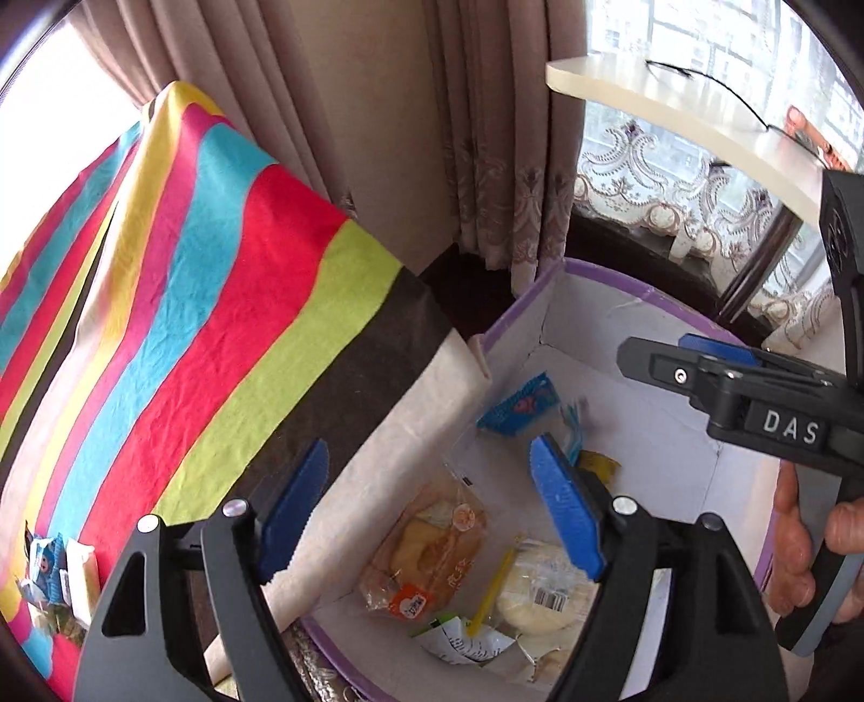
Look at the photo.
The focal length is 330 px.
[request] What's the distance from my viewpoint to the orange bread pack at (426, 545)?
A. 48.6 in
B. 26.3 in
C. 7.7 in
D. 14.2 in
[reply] C
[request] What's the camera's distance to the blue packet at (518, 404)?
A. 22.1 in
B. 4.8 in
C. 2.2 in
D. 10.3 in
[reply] D
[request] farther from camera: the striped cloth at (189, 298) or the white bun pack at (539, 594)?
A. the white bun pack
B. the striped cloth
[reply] B
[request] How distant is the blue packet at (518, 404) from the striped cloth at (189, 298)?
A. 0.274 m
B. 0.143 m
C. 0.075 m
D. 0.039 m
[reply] A
